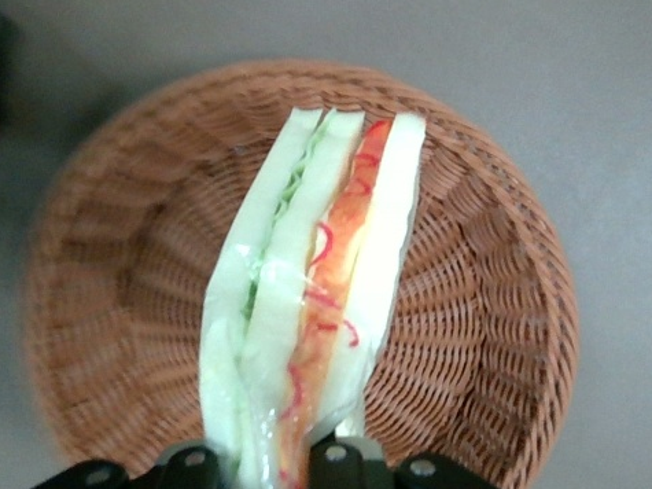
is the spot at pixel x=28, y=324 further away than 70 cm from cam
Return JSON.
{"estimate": false}

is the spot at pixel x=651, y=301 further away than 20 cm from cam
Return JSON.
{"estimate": true}

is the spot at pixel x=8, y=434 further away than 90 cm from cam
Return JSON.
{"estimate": false}

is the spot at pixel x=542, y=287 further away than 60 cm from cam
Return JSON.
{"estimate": false}

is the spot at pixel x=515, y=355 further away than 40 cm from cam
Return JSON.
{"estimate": false}

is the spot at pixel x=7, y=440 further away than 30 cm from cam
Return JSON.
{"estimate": true}

